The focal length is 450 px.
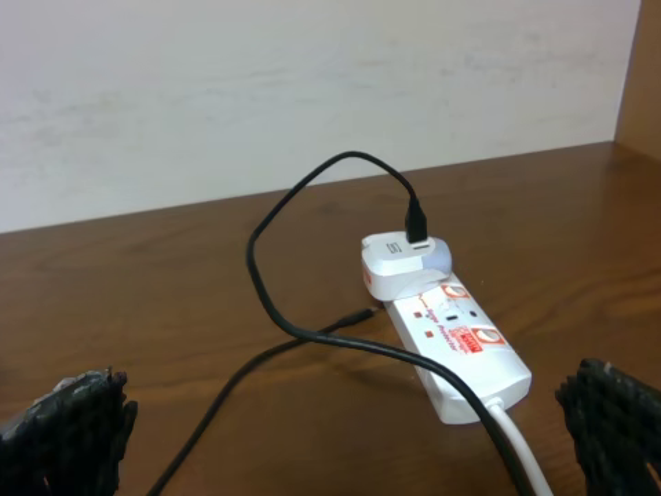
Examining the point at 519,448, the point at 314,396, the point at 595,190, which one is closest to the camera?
the point at 519,448

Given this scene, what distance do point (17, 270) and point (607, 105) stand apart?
31.32 inches

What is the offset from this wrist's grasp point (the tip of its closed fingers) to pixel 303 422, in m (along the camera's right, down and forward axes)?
(-0.018, 0.078, 0.195)

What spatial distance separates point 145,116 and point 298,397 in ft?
1.306

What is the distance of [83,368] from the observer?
351mm

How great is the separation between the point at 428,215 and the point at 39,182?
1.555 ft

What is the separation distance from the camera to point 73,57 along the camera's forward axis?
19.33 inches

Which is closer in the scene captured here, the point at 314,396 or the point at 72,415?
the point at 72,415

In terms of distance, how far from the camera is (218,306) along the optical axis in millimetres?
403

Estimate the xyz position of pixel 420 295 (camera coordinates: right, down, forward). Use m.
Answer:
(0.069, 0.036, 0.340)

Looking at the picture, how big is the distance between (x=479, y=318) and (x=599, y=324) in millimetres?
102

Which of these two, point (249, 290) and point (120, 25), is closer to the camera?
point (249, 290)

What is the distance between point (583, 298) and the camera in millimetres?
363

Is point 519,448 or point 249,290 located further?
point 249,290

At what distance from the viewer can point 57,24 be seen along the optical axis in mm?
473

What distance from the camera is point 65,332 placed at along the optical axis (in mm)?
392

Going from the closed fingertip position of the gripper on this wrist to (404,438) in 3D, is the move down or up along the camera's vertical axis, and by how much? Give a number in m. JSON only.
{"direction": "down", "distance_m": 0.082}

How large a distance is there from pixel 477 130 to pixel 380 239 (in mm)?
335

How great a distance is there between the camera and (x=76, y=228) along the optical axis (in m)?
0.569

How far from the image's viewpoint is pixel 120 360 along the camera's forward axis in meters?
0.356

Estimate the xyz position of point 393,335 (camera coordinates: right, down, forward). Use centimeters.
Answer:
(4.9, 6.8, 34.8)

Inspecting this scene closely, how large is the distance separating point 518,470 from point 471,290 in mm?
172

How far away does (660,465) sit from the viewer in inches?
2.56

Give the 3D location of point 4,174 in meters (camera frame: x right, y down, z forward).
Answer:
(-0.392, -0.089, 0.536)

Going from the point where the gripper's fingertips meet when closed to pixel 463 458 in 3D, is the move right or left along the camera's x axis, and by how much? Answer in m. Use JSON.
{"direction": "right", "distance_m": 0.076}

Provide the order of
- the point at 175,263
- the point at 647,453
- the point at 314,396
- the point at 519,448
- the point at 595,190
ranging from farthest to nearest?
the point at 595,190 → the point at 175,263 → the point at 314,396 → the point at 519,448 → the point at 647,453

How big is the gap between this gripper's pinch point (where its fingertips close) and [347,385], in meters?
0.225
